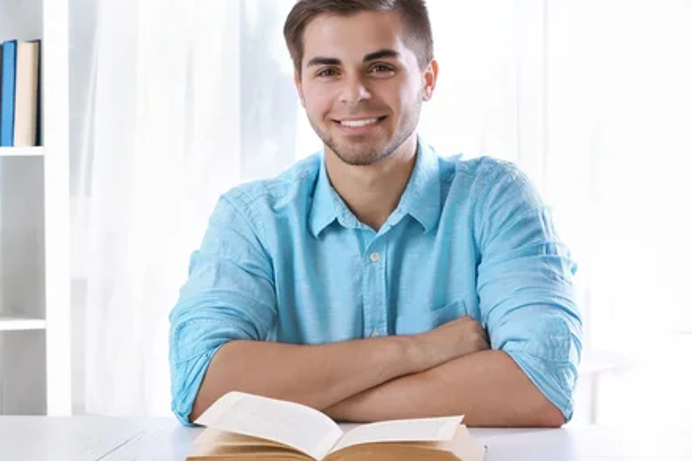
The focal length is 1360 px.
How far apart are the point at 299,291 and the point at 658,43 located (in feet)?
5.26

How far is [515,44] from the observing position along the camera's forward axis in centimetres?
346

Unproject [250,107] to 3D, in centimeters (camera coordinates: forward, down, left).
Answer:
(344, -31, 24)

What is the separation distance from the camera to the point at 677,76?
342 centimetres

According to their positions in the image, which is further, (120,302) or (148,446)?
(120,302)

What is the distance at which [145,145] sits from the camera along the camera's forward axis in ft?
11.1

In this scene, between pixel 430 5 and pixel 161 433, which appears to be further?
pixel 430 5

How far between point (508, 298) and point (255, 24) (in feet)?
5.20

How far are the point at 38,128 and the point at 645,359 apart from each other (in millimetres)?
1601

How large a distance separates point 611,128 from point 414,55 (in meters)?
1.32

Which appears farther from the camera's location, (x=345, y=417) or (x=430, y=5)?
(x=430, y=5)

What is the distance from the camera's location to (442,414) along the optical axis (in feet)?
6.22

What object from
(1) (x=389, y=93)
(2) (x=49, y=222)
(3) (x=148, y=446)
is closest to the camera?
(3) (x=148, y=446)

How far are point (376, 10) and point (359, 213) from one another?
33cm

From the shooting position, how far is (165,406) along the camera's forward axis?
136 inches

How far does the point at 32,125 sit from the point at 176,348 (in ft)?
4.12

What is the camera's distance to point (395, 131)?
2186mm

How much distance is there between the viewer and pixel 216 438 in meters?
1.60

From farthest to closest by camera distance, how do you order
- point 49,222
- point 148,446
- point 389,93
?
1. point 49,222
2. point 389,93
3. point 148,446

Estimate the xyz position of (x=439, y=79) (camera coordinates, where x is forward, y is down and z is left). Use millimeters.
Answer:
(3453, -383, -237)

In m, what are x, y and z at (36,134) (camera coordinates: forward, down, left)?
(3.13, -0.22, 0.71)

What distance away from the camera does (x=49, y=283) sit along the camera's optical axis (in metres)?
3.10

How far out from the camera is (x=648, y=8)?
135 inches
